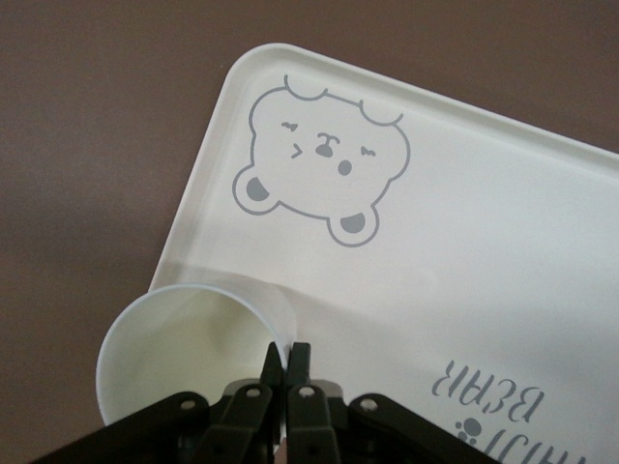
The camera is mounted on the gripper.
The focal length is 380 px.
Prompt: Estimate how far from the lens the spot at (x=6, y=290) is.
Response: approx. 0.234 metres

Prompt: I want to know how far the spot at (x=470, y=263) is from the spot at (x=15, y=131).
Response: approx. 0.300 metres

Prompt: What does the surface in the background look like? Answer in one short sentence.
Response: It is a plain brown surface.

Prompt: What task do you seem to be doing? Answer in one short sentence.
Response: I seem to be gripping a white cup by its rim, either to pick it up or to put it down.

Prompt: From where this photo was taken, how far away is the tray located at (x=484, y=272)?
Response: approx. 0.229 metres

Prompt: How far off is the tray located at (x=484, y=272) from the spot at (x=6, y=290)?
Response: approx. 0.298 metres

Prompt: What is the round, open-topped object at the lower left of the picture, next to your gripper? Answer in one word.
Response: Cup

